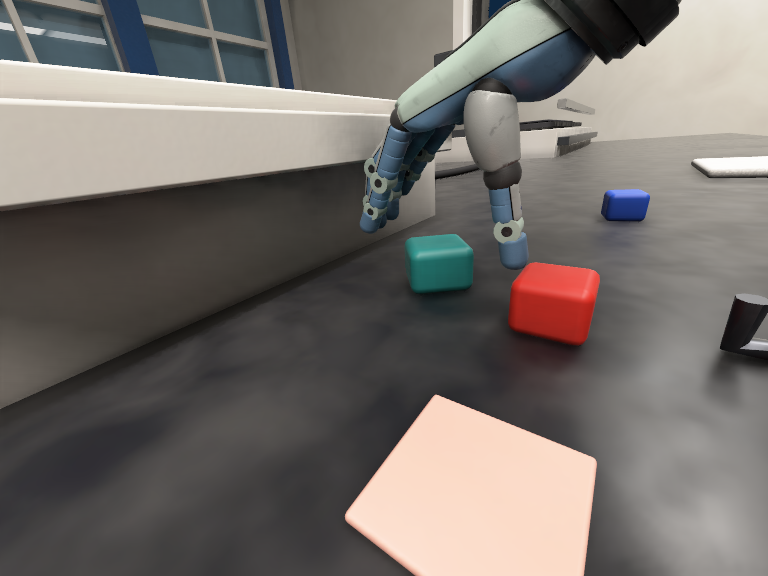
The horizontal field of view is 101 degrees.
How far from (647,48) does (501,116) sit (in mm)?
3179

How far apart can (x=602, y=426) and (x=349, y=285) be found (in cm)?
16.4

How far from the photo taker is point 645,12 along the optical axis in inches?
4.47

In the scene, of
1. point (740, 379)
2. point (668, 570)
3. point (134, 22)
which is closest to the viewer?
point (668, 570)

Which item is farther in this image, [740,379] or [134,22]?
[134,22]

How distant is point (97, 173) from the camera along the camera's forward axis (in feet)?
0.360

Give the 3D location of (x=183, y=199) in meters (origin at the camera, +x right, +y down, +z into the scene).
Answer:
(-0.112, -0.049, 0.178)

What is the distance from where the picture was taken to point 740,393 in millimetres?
112

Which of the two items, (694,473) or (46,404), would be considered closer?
(694,473)

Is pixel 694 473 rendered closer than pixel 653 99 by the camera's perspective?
Yes

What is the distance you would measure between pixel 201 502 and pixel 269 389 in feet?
0.152

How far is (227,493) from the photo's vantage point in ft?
0.305

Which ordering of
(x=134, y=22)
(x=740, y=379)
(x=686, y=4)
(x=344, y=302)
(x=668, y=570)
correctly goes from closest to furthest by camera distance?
(x=668, y=570) < (x=740, y=379) < (x=344, y=302) < (x=686, y=4) < (x=134, y=22)

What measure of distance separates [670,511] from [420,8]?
391.8 cm

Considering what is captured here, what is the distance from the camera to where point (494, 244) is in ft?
0.949

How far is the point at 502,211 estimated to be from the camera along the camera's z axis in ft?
0.551

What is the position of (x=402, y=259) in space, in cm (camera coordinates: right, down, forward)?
(1.6, -2.4, 27.1)

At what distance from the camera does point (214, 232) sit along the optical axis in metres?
0.195

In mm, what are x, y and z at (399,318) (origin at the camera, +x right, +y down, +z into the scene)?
(9, 17, 179)

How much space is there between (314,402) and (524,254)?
133 mm

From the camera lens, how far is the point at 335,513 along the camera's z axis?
86 mm

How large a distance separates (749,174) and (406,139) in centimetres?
63.9

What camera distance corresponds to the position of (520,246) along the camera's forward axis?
6.86 inches
